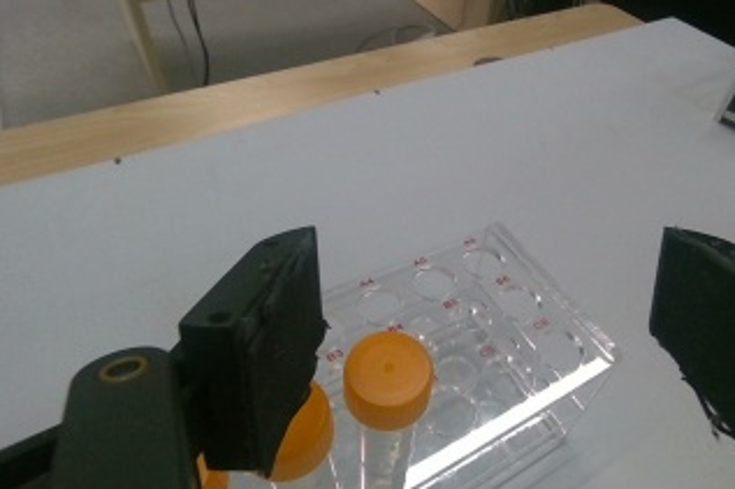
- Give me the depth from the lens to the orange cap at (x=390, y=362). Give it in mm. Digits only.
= 116
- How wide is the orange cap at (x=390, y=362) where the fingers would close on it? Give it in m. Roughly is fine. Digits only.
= 0.02
